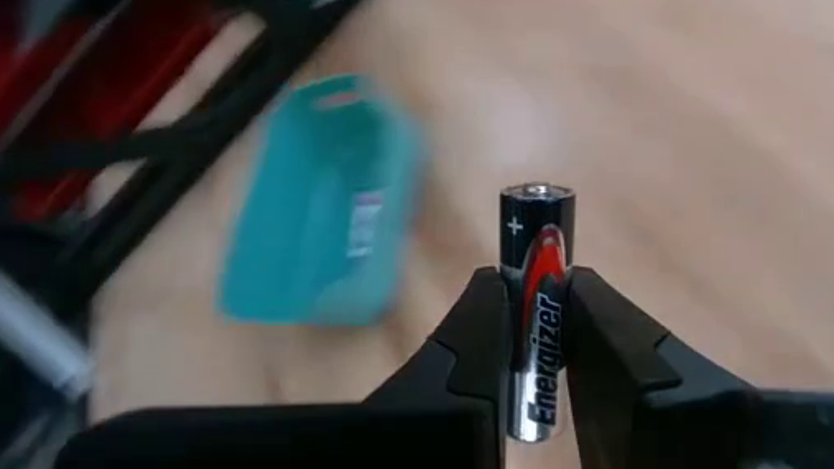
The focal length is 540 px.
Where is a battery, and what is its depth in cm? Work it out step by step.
Location: (537, 203)
Edge pixels: (537, 183), (537, 441)
Span in the image = 441 − 183 = 258 px
Actual span ≈ 4.7 cm
Depth = focal length × actual span / span in the image = 540 × 4.7 / 258 = 9.8 cm
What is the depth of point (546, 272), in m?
0.096
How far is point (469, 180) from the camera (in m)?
0.322
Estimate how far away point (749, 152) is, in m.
0.237
